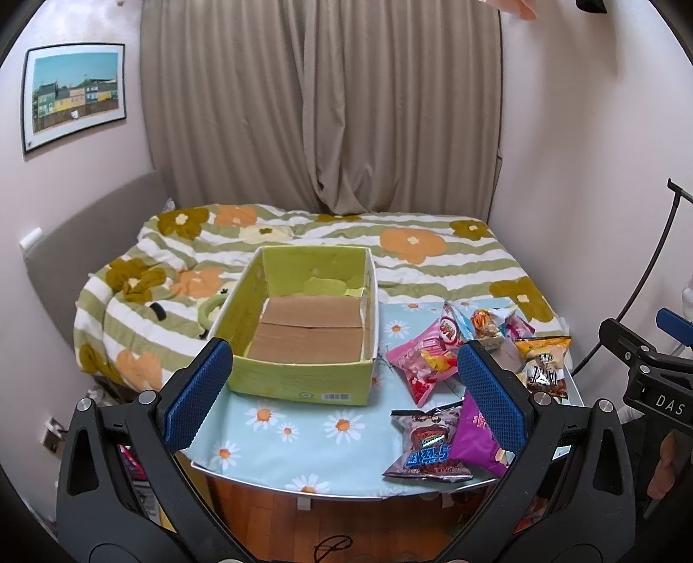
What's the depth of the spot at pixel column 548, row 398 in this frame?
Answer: approximately 6.2 centimeters
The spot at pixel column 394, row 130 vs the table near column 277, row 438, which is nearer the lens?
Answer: the table near column 277, row 438
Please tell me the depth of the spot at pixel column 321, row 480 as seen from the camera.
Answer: approximately 28.0 centimeters
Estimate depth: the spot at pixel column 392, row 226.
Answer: approximately 126.6 centimeters
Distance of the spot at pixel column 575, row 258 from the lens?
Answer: approximately 76.0 centimeters
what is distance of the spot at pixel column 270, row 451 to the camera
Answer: approximately 31.8 centimeters
